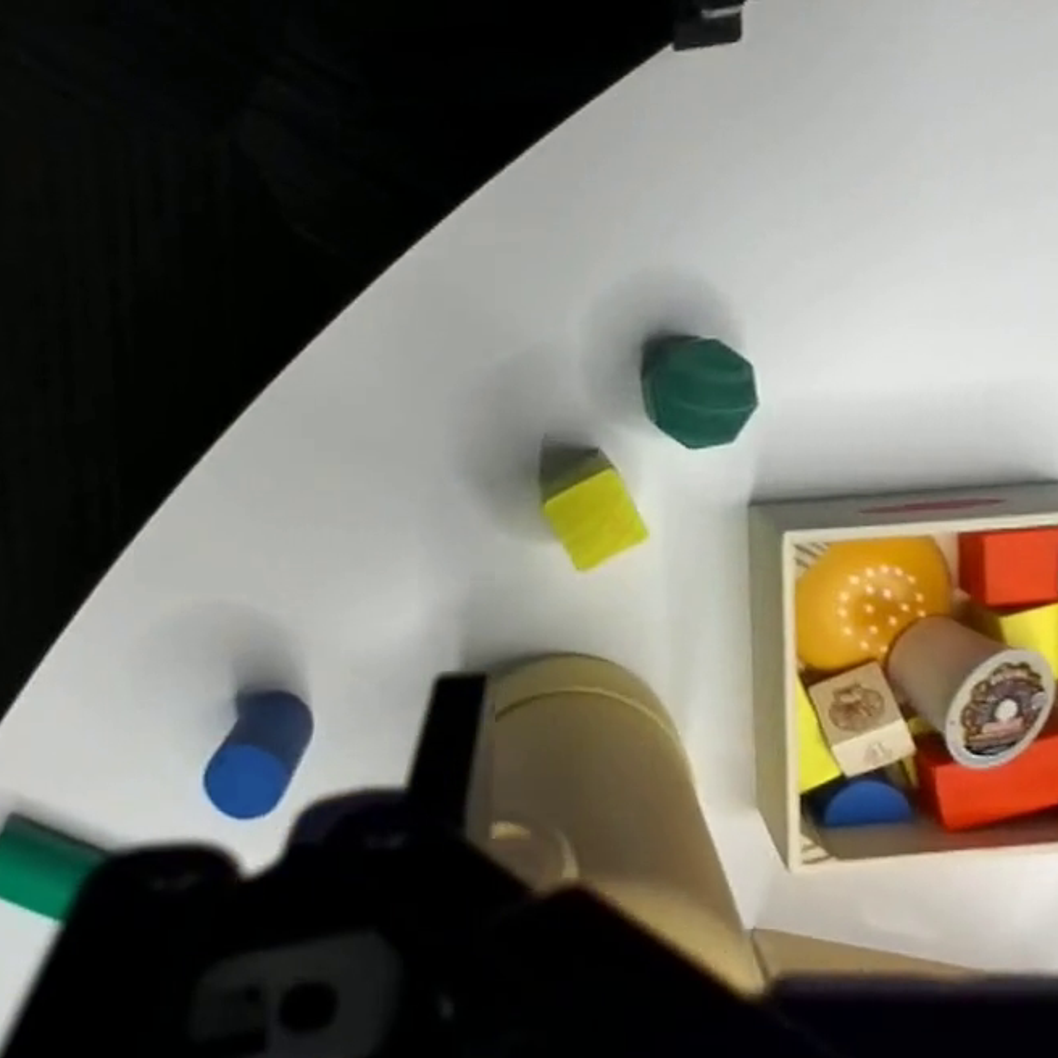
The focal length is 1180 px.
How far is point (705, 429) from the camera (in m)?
0.426
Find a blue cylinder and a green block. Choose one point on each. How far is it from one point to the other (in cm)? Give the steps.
Blue cylinder: pixel (258, 753), depth: about 42.5 cm
Green block: pixel (700, 392), depth: about 42.1 cm
Offset across the image: about 20.4 cm
Depth offset = 42.5 - 42.1 = 0.4 cm
Straight-line distance = sqrt(offset across the image^2 + depth offset^2) = sqrt(20.4^2 + 0.4^2) = 20.4 cm
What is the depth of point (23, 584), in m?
1.231
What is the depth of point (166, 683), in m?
0.478
